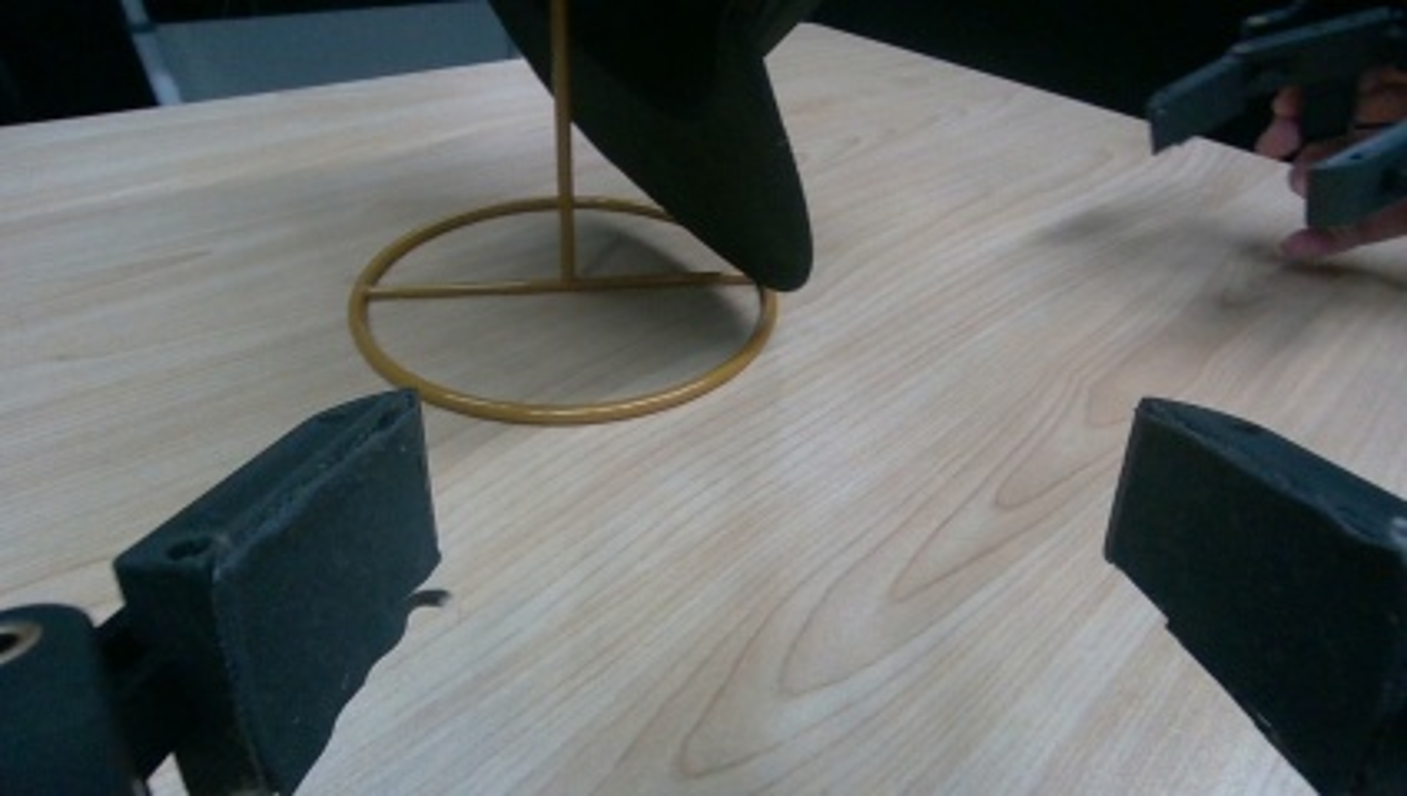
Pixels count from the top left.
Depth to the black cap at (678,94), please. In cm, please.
21.7 cm
